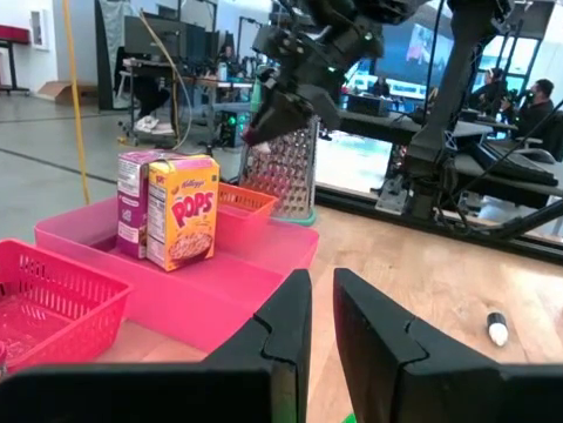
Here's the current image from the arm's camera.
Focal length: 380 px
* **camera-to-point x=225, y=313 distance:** 296 mm
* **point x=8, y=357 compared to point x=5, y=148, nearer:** point x=8, y=357
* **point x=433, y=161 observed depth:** 665 mm
